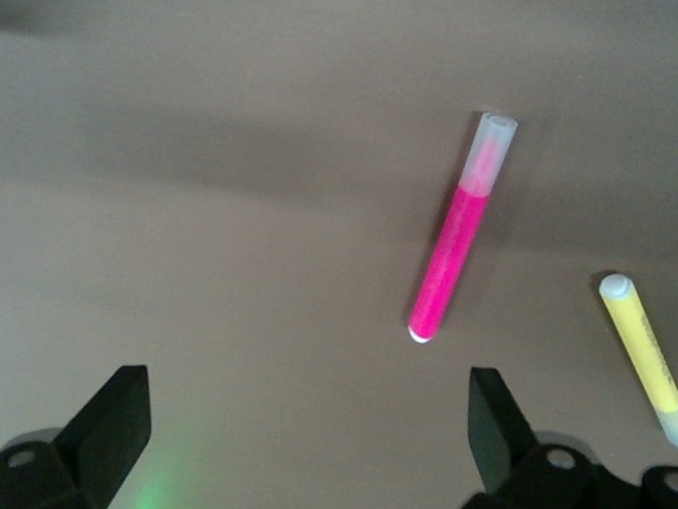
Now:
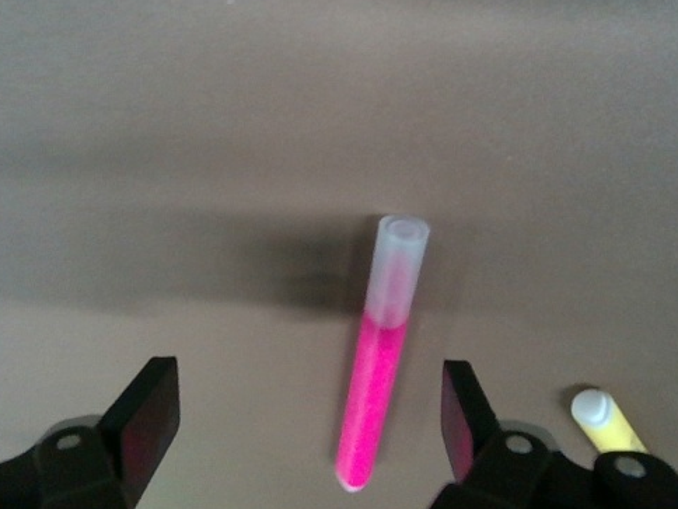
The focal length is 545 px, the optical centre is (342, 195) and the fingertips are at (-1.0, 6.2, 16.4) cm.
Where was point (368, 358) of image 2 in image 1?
[456, 222]
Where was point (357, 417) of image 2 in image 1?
[437, 274]
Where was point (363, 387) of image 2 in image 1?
[447, 248]
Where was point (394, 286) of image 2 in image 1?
[485, 164]
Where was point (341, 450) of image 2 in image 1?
[417, 304]
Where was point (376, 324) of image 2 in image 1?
[466, 193]
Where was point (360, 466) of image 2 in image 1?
[431, 320]
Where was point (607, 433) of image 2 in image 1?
[623, 305]
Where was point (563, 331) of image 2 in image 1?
[602, 221]
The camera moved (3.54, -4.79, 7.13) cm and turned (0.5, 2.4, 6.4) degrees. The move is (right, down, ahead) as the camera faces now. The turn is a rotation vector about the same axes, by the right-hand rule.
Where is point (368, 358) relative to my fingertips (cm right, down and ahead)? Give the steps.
Same point in image 1: (456, 222)
Lens distortion: small
Without the rotation = (456, 222) rotated by (-0.5, -2.4, -6.4) degrees = (435, 215)
Parallax in y = 215 - 358 = -143 px
Pixels from centre = 215 - 195 = 20 px
Depth = (focal length * move down - pixels from centre * move ahead) / parallax = (545 * (-4.79) - 20 * 7.13) / (-143) = (-2610.55 - 142.6) / (-143) = -2753.15 / (-143) = 19.3 cm
Right of the camera = (x - centre x) * depth / focal length = (368 - 342) * 19.3 / 545 = 0.9 cm
Down from the camera = (y - centre y) * depth / focal length = (358 - 195) * 19.3 / 545 = 5.8 cm
From the fingertips = (right, down, depth) - fingertips = (0.9, 5.8, 19.3) - (-1.0, 6.2, 16.4) = (1.9, -0.4, 2.9) cm
Is that point where the fingertips would close? no
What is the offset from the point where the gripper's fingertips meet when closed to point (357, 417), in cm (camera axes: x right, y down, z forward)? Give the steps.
Same point in image 1: (437, 274)
Lens distortion: small
Without the rotation = (437, 274) rotated by (-0.5, -2.4, -6.4) degrees = (422, 269)
Parallax in y = 269 - 417 = -148 px
Pixels from centre = 269 - 195 = 74 px
Depth = (focal length * move down - pixels from centre * move ahead) / parallax = (545 * (-4.79) - 74 * 7.13) / (-148) = (-2610.55 - 527.62) / (-148) = -3138.17 / (-148) = 21.2 cm
Right of the camera = (x - centre x) * depth / focal length = (357 - 342) * 21.2 / 545 = 0.6 cm
Down from the camera = (y - centre y) * depth / focal length = (417 - 195) * 21.2 / 545 = 8.6 cm
From the fingertips = (right, down, depth) - fingertips = (0.6, 8.6, 21.2) - (-1.0, 6.2, 16.4) = (1.6, 2.4, 4.8) cm
Is that point where the fingertips would close? no
